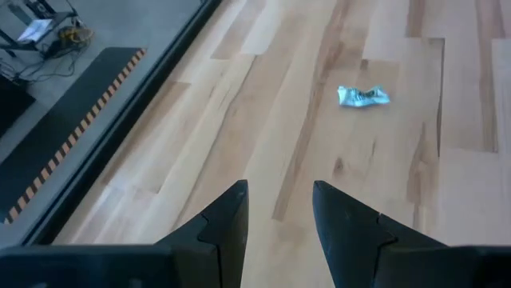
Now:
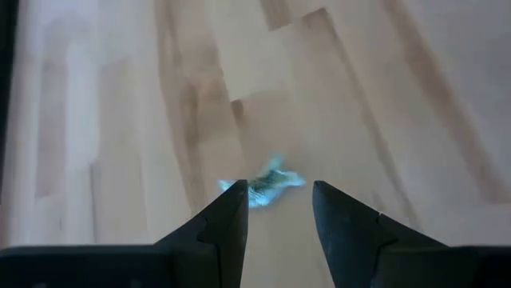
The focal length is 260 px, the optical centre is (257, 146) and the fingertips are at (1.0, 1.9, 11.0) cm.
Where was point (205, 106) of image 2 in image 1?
[345, 55]
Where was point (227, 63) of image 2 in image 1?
[371, 40]
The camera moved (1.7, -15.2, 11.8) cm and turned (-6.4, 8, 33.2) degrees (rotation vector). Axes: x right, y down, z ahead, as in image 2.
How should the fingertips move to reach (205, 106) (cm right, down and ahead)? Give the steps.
Match in image 1: (345, 55)
Lens distortion: small
With the camera's turn undone = (345, 55) rotated by (6.4, -8, -33.2) degrees = (238, 0)
Parallax in y = 0 - 106 = -106 px
Pixels from centre = 0 - 146 = -146 px
Depth = (focal length * move down - pixels from centre * move ahead) / parallax = (260 * (-15.2) - (-146) * 11.8) / (-106) = (-3952 - (-1722.8)) / (-106) = -2229.2 / (-106) = 21.0 cm
Right of the camera = (x - centre x) * depth / focal length = (205 - 257) * 21.0 / 260 = -4.2 cm
Down from the camera = (y - centre y) * depth / focal length = (106 - 146) * 21.0 / 260 = -3.2 cm
Offset = (right, down, depth) - fingertips = (-4.2, -3.2, 21.0) - (1.0, 1.9, 11.0) = (-5.2, -5.1, 10.0) cm
Between the fingers? no
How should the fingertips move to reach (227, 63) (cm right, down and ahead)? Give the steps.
Match in image 1: (371, 40)
Lens distortion: small
With the camera's turn undone = (371, 40) rotated by (6.4, -8, -33.2) degrees = (252, -27)
Parallax in y = -27 - 63 = -90 px
Pixels from centre = -27 - 146 = -173 px
Depth = (focal length * move down - pixels from centre * move ahead) / parallax = (260 * (-15.2) - (-173) * 11.8) / (-90) = (-3952 - (-2041.4)) / (-90) = -1910.6 / (-90) = 21.2 cm
Right of the camera = (x - centre x) * depth / focal length = (227 - 257) * 21.2 / 260 = -2.4 cm
Down from the camera = (y - centre y) * depth / focal length = (63 - 146) * 21.2 / 260 = -6.8 cm
Offset = (right, down, depth) - fingertips = (-2.4, -6.8, 21.2) - (1.0, 1.9, 11.0) = (-3.4, -8.7, 10.2) cm
Between the fingers? no
